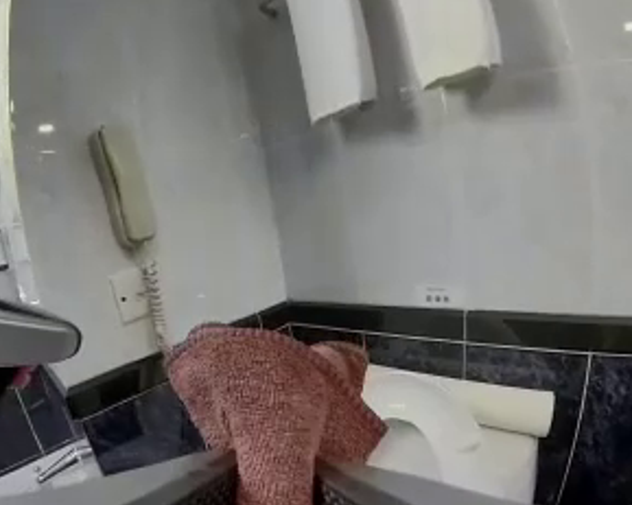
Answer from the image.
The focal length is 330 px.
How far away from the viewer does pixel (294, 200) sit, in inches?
I'd say 31.9 in.
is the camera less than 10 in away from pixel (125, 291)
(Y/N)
N
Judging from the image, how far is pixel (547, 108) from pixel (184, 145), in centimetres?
Estimated: 67.6 cm.
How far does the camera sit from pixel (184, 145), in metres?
Roughly 0.660 m from the viewpoint.
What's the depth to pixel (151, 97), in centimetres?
Roughly 60.2 cm from the viewpoint.
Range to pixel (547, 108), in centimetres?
Around 47.1 cm.
